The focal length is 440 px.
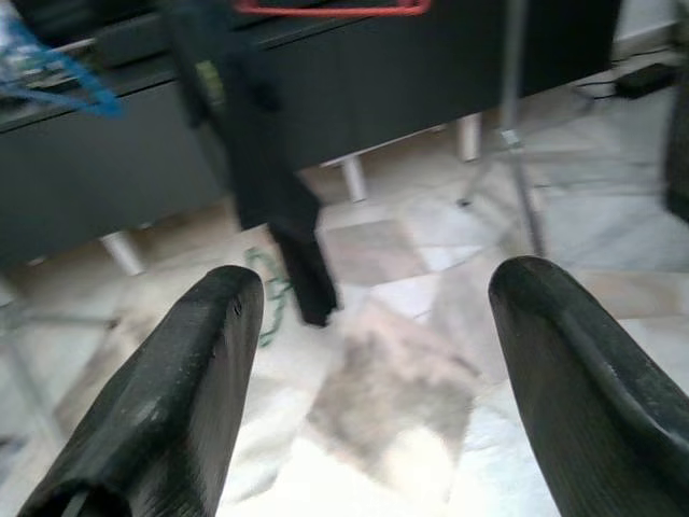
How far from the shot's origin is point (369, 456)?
0.778 meters

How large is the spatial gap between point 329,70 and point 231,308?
94.9cm

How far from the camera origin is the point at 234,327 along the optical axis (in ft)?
0.257

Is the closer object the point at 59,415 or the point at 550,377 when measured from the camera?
the point at 550,377

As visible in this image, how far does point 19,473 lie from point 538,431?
1.169m

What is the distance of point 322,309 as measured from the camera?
874 millimetres

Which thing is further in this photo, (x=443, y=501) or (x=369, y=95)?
(x=369, y=95)

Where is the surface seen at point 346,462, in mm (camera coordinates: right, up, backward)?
(0, -362, -779)

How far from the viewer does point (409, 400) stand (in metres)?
0.832

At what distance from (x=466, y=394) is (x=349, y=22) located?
769 millimetres

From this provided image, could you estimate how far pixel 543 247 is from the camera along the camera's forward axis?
92.8 centimetres

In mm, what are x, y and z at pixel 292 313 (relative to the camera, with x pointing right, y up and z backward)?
(-126, -126, -1024)

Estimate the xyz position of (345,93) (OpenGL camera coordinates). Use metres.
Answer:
(-0.003, 0.375, -0.976)

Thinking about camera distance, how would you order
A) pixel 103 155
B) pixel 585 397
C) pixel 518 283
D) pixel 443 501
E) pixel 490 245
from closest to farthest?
pixel 585 397 → pixel 518 283 → pixel 443 501 → pixel 103 155 → pixel 490 245

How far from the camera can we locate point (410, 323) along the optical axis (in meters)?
0.945

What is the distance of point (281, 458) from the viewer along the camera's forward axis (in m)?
0.809

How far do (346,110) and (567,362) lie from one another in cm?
100.3

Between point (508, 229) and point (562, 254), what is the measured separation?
0.140m

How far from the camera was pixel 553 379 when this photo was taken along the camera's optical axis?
73mm

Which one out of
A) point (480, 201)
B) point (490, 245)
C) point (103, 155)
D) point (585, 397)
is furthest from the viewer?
point (480, 201)

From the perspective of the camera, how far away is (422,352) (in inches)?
35.17

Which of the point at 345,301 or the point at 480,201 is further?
the point at 480,201

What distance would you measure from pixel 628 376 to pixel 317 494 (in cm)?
80.0
